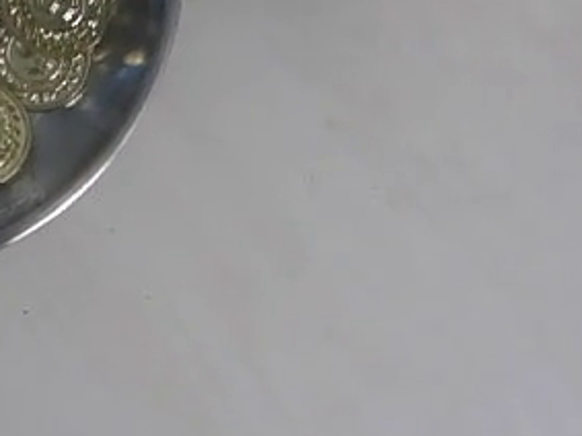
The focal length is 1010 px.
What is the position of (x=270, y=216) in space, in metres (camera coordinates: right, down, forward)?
(-0.007, 0.000, 0.335)

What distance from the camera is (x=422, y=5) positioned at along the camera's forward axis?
345mm

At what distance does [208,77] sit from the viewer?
1.083ft

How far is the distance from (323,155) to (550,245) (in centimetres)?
8.6

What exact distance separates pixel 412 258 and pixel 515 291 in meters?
0.039

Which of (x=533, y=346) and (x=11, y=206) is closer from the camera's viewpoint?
(x=11, y=206)

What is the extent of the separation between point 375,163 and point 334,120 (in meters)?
0.020

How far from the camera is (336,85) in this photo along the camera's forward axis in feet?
1.113

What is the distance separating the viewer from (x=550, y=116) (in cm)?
35.6

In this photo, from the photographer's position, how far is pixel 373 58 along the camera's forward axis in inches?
13.46

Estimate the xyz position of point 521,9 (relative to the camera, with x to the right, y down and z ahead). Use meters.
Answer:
(0.078, -0.070, 0.353)

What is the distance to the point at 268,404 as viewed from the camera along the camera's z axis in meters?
0.334

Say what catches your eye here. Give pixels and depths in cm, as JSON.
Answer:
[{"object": "silver plate", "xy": [77, 173], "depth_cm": 31.6}]

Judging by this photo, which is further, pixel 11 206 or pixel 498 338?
pixel 498 338

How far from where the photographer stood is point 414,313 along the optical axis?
1.133ft

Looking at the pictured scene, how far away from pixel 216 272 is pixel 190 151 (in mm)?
40

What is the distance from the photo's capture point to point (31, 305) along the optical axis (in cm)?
31.9
